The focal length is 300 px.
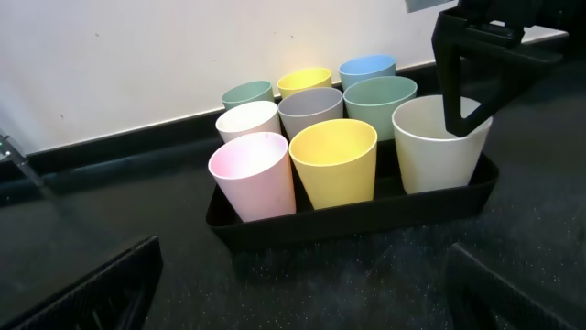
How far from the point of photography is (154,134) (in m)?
0.512

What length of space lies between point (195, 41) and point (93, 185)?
285 mm

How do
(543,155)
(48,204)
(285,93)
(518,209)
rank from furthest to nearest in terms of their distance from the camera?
(48,204)
(285,93)
(543,155)
(518,209)

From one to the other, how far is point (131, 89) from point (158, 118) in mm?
62

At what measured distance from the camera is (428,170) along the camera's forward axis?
10.07 inches

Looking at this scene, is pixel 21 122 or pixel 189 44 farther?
pixel 21 122

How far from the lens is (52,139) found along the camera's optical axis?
52.8cm

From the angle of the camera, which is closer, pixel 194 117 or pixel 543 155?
pixel 543 155

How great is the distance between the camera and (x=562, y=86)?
1.334 ft

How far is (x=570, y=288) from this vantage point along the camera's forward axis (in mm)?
197

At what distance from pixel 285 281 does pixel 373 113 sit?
0.627 ft

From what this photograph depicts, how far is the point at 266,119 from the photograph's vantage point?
33.3 centimetres

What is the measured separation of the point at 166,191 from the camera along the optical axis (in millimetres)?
417

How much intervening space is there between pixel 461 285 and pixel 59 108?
61.6 cm

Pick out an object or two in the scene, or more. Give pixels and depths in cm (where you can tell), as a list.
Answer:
- yellow cup (336, 162)
- white wall (184, 46): 44.9 cm
- black tray (348, 220): 26.0 cm
- white cup (439, 145): 23.4 cm
- pink cup (254, 174): 24.2 cm

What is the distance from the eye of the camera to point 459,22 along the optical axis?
0.551ft

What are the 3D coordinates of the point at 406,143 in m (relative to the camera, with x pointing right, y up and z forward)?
(0.102, 0.019, 0.256)

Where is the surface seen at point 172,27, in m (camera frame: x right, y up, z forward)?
(-0.170, 0.203, 0.434)
